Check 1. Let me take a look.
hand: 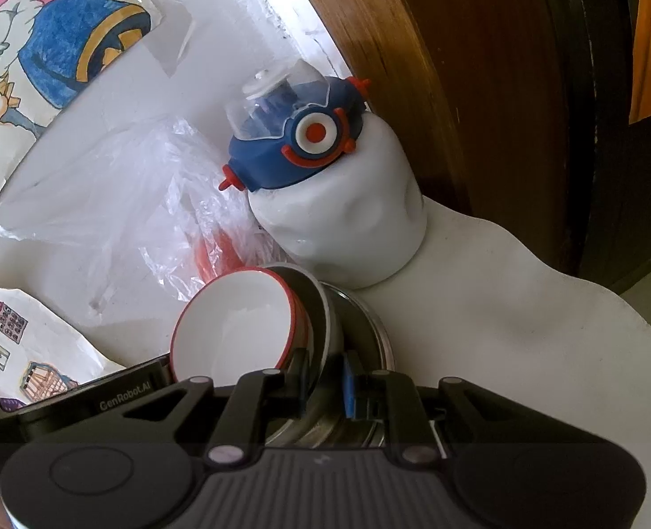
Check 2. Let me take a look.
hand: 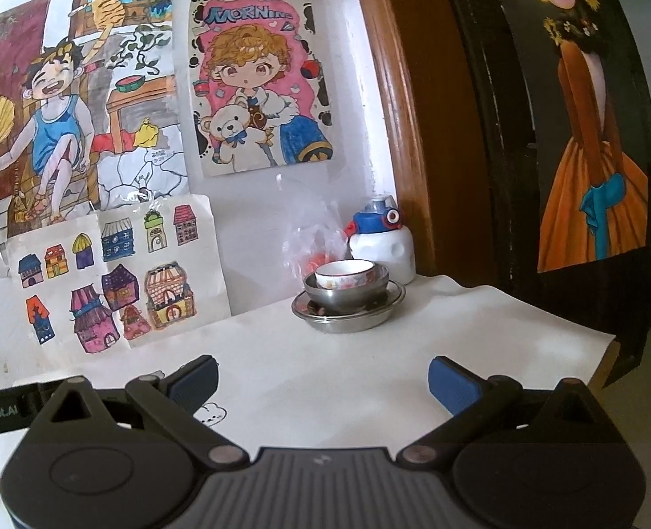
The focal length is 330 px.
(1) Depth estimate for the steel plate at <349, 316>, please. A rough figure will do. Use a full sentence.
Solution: The distance between the camera and the steel plate at <349, 316> comes out to 16 inches.
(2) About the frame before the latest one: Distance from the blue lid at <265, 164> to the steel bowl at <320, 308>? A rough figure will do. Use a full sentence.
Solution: The actual distance between the steel bowl at <320, 308> and the blue lid at <265, 164> is close to 3 inches.
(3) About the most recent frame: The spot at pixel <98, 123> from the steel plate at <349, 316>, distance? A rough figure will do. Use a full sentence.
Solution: As the crow flies, the spot at pixel <98, 123> to the steel plate at <349, 316> is 19 inches.
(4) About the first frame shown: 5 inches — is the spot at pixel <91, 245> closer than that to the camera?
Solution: no
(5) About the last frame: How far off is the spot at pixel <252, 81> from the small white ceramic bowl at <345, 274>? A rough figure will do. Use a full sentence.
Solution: The segment joining the small white ceramic bowl at <345, 274> and the spot at pixel <252, 81> has a length of 15 inches.
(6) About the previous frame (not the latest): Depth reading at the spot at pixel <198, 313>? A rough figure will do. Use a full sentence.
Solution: Seen from the camera, the spot at pixel <198, 313> lies at a depth of 7 inches.
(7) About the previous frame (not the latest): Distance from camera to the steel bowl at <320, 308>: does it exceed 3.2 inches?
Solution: yes
